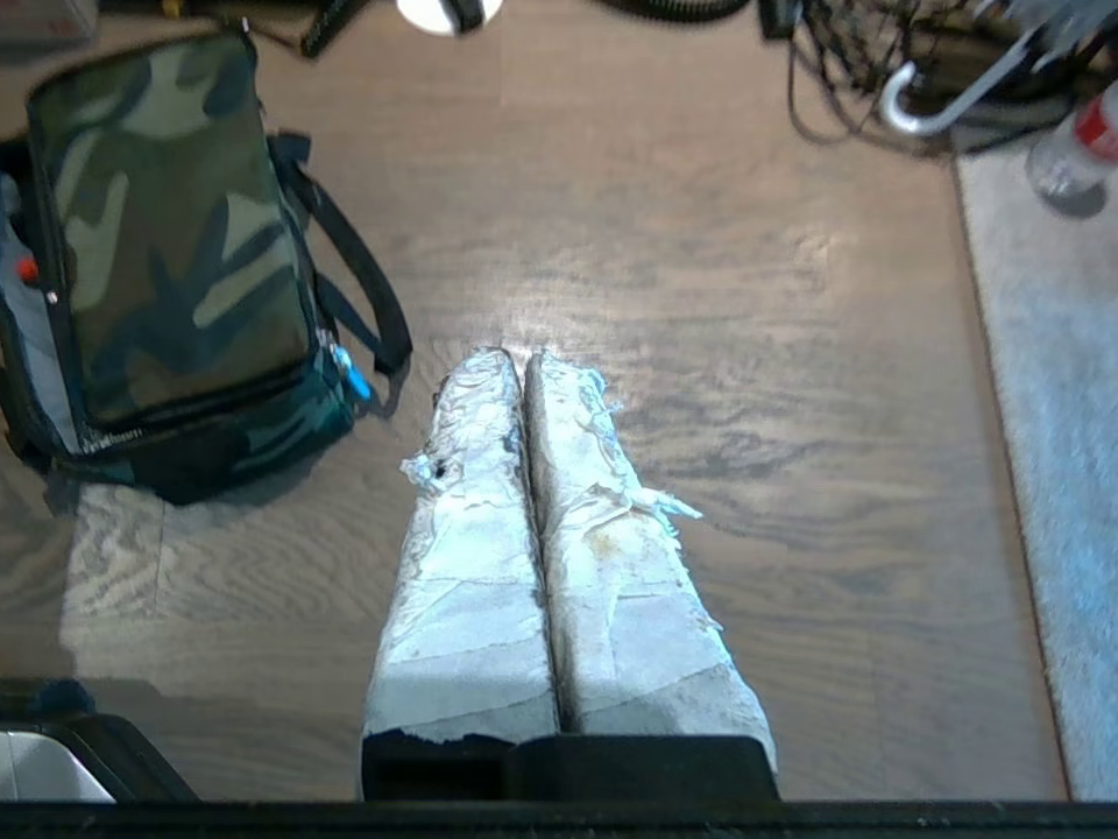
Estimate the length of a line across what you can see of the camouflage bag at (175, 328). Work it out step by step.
Real span ~ 34.1 cm
Opposite edges: (38, 87), (258, 475)
Span in the image = sqrt((258 - 38)**2 + (475 - 87)**2) = 446 px
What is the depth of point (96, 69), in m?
0.574
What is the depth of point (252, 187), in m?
0.534
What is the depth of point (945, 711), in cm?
60.3
